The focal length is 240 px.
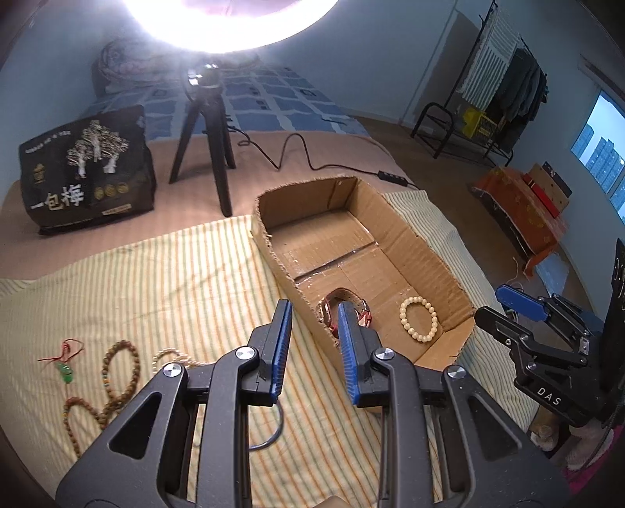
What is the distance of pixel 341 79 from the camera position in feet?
4.718

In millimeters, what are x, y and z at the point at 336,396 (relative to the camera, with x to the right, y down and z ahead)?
(24, 149, 206)

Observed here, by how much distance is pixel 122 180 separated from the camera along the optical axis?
23.1 cm

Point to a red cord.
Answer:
(66,354)

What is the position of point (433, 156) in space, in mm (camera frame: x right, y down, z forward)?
(934, -702, 1615)

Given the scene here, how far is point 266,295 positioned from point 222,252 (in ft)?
0.253

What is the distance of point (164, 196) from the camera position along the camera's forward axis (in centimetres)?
31.2

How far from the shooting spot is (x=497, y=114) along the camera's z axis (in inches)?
60.17

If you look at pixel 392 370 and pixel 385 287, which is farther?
pixel 385 287

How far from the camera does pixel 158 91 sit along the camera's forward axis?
603 mm

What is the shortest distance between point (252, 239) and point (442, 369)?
0.264 meters

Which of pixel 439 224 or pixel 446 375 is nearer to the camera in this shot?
pixel 446 375

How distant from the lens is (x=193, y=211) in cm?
30.8

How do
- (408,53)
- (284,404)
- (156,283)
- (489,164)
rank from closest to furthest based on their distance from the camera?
(284,404)
(156,283)
(408,53)
(489,164)

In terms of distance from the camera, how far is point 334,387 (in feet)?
0.696

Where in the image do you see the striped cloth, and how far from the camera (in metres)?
[175,281], 0.236 metres

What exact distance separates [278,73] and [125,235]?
1177 millimetres

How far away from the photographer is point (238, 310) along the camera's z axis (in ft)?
0.783

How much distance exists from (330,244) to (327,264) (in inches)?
1.29
